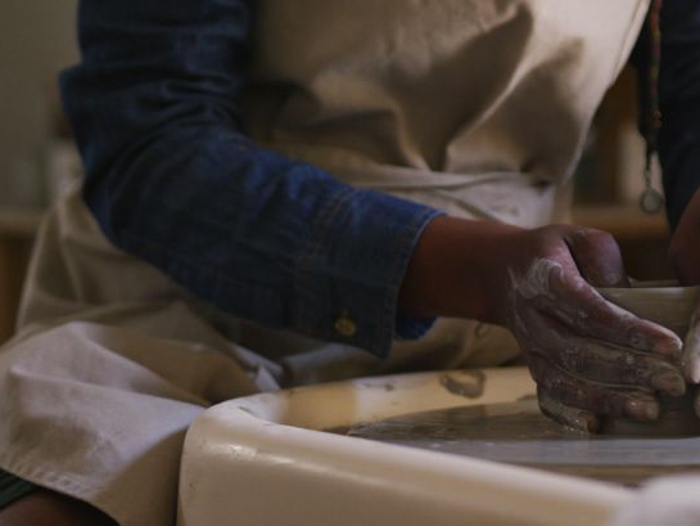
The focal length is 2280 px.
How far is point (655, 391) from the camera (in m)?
1.231
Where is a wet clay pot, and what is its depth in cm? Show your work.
Position in the image: (677, 322)
Opposite edges: (655, 284), (667, 436)
Size in pixels = √((667 − 655)² + (436 − 284)²) = 152 px
Actual size ≈ 8.3 cm
Distance = focal length × actual size ÷ size in pixels = 2280 × 8.3 ÷ 152 = 124.5 cm
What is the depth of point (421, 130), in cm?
150.1
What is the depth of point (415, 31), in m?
1.463
